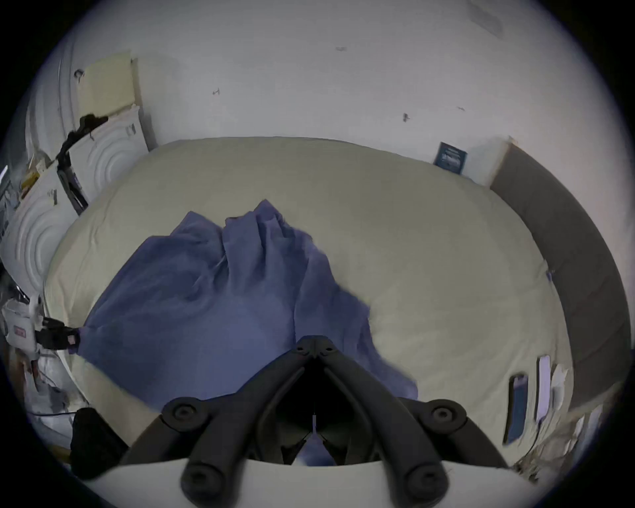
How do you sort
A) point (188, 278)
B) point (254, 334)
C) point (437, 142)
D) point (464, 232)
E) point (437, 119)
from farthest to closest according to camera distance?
1. point (437, 142)
2. point (437, 119)
3. point (464, 232)
4. point (188, 278)
5. point (254, 334)

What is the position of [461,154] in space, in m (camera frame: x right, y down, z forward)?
(0.766, -0.530, 0.716)

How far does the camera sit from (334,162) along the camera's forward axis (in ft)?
1.960

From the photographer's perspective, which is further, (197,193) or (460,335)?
(197,193)

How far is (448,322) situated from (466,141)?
97.7 centimetres

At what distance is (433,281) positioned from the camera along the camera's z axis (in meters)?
0.304

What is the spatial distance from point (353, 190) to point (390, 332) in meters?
0.366

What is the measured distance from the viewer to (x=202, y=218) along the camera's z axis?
1.124ft

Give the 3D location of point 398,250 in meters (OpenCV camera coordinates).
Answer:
(0.158, -0.008, 0.345)

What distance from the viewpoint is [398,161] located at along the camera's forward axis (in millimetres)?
711

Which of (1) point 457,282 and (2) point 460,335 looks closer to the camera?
(2) point 460,335

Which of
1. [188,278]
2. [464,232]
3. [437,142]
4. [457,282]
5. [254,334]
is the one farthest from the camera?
[437,142]

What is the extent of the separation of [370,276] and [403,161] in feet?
2.228

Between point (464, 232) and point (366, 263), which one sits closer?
point (366, 263)

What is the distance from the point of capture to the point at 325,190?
461mm

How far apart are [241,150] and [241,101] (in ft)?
1.273

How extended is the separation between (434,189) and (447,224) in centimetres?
21.2

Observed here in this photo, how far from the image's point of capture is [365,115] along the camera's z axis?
709 mm

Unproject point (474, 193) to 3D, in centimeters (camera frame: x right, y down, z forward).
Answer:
(67.2, -25.9, 59.4)

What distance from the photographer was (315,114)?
2.435 ft

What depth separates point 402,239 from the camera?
366 millimetres

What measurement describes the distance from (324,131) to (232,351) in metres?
0.957

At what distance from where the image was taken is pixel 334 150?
69.1 centimetres
